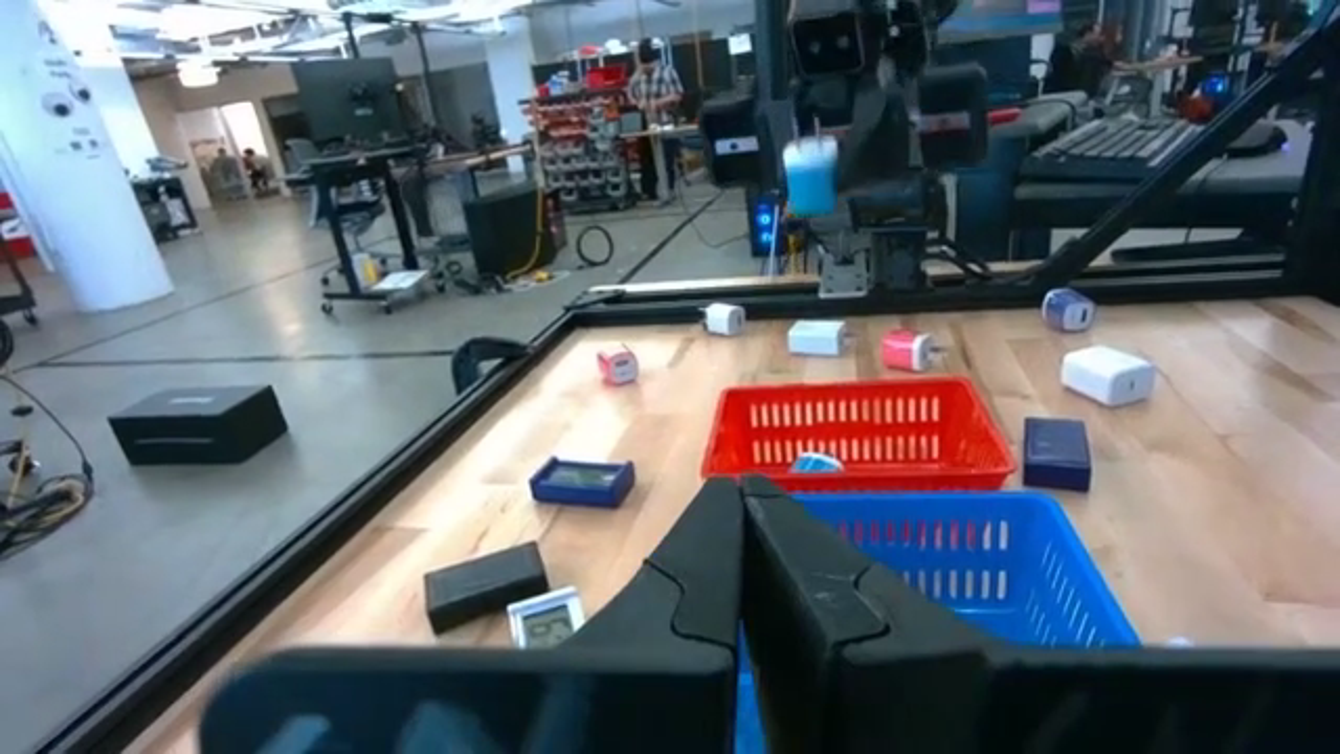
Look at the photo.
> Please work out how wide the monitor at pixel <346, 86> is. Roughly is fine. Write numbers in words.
eighteen inches
